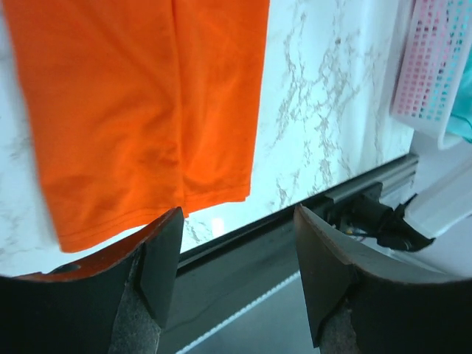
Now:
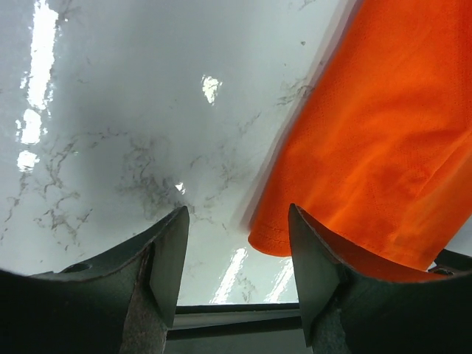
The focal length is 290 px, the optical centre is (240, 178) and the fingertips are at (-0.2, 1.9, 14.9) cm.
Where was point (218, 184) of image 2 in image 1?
[7, 226]
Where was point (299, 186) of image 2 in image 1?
[71, 200]
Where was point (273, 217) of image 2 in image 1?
[64, 228]
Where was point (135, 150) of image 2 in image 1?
out of view
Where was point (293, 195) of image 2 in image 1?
[70, 208]
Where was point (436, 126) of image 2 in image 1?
[155, 112]
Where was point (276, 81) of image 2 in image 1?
out of view
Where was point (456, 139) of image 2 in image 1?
[172, 116]
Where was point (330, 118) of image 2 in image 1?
[62, 148]
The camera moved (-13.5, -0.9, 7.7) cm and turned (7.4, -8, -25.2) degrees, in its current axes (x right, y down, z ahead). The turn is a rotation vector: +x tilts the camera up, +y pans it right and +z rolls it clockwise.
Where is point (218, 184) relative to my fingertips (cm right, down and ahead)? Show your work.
Same point in image 1: (7, 226)
Lens distortion: small
Corrected for the turn = (7, 226) rotated by (-7.4, 8, 25.2) degrees = (59, 170)
Parallax in x = 59 − 218 = -159 px
Pixels from centre = 59 − 240 = -181 px
Depth = (focal length × move right − pixels from centre × move ahead) / parallax = (290 × (-13.5) − (-181) × 7.7) / (-159) = (-3915 − (-1393.7)) / (-159) = -2521.3 / (-159) = 15.9 cm
Right of the camera = (x − centre x) × depth / focal length = (218 − 240) × 15.9 / 290 = -1.2 cm
Down from the camera = (y − centre y) × depth / focal length = (184 − 178) × 15.9 / 290 = 0.3 cm
From the fingertips = (right, down, depth) − fingertips = (-1.2, 0.3, 15.9) − (-0.2, 1.9, 14.9) = (-1.0, -1.6, 1.0) cm
Between the fingers? no
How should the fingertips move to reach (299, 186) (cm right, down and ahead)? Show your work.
Same point in image 1: (71, 200)
Lens distortion: small
Corrected for the turn = (71, 200) rotated by (-7.4, 8, 25.2) degrees = (118, 173)
Parallax in x = 118 − 299 = -181 px
Pixels from centre = 118 − 240 = -122 px
Depth = (focal length × move right − pixels from centre × move ahead) / parallax = (290 × (-13.5) − (-122) × 7.7) / (-181) = (-3915 − (-939.4)) / (-181) = -2975.6 / (-181) = 16.4 cm
Right of the camera = (x − centre x) × depth / focal length = (299 − 240) × 16.4 / 290 = 3.3 cm
Down from the camera = (y − centre y) × depth / focal length = (186 − 178) × 16.4 / 290 = 0.5 cm
From the fingertips = (right, down, depth) − fingertips = (3.3, 0.5, 16.4) − (-0.2, 1.9, 14.9) = (3.5, -1.4, 1.5) cm
Between the fingers? no
